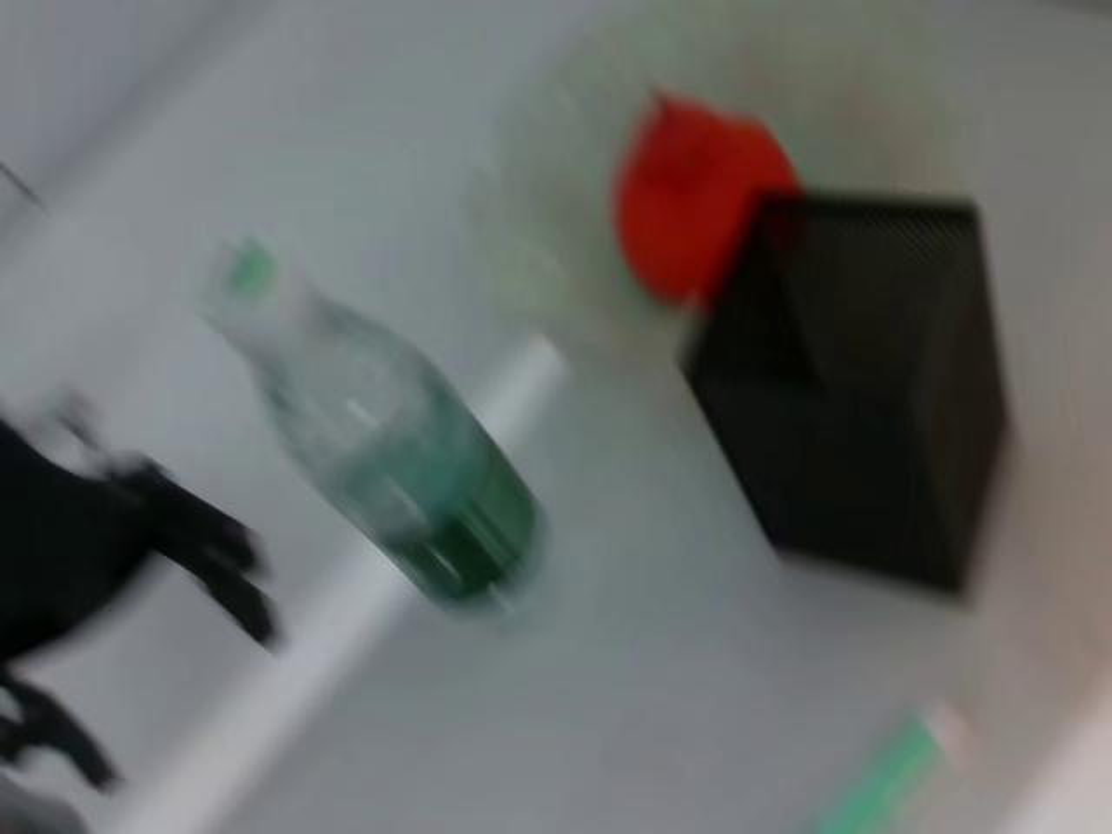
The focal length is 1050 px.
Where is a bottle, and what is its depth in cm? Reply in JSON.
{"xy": [369, 417], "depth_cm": 34.6}
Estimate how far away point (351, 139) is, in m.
0.74
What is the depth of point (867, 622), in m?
0.38
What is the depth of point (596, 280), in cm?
52.4
